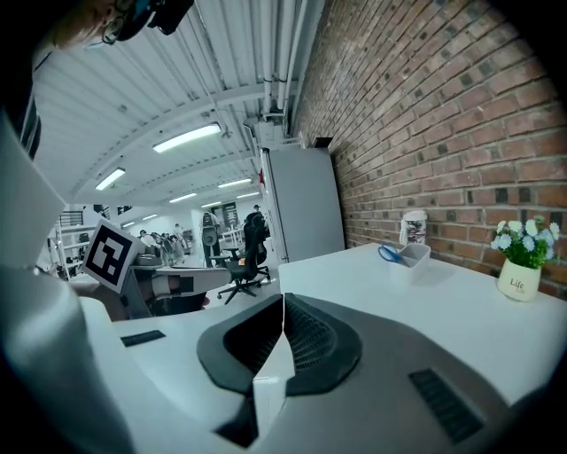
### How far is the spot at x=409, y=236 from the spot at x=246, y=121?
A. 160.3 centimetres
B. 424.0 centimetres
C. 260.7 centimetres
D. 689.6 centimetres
C.

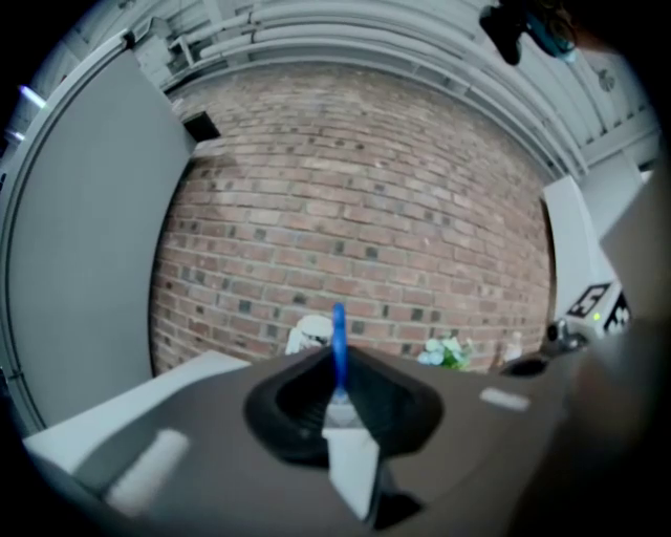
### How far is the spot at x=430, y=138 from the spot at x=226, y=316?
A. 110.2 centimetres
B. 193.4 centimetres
A.

